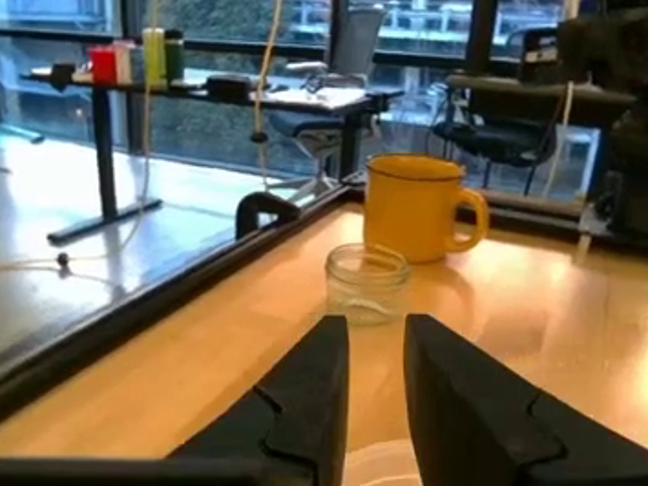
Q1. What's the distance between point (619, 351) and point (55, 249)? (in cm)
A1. 281.6 centimeters

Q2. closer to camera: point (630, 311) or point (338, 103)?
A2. point (630, 311)

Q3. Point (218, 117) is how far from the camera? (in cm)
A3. 392.4 centimeters

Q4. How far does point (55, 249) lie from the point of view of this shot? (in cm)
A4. 283.7 centimeters

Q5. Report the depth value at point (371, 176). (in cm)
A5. 63.6 centimeters

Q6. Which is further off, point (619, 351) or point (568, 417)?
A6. point (619, 351)

